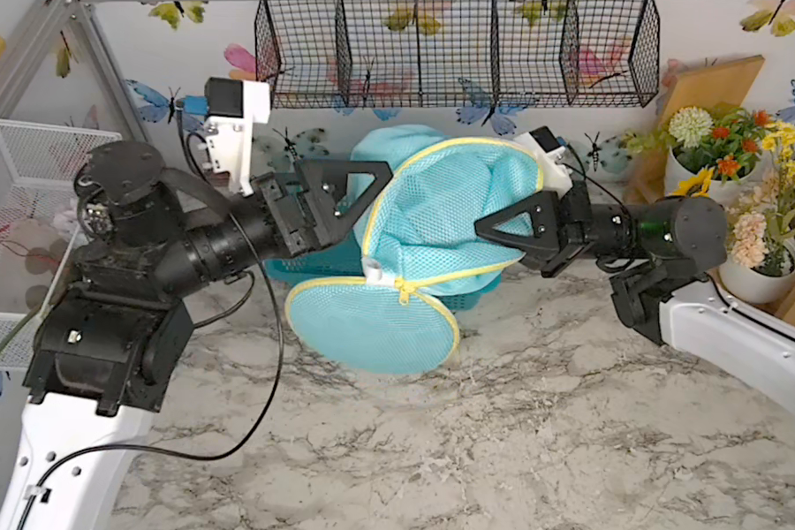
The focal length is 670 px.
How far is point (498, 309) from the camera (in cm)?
105.4
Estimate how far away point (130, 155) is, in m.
0.43
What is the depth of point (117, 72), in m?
1.07
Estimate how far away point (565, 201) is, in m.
0.65
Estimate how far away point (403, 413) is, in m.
0.95
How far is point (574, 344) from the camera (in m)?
1.02
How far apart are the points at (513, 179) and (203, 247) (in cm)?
31.3
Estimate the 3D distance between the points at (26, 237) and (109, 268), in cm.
41.5
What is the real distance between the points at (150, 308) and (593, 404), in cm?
67.2
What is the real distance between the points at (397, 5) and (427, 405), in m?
0.58
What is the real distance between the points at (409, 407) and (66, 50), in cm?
73.5
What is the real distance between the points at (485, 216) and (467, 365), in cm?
41.0
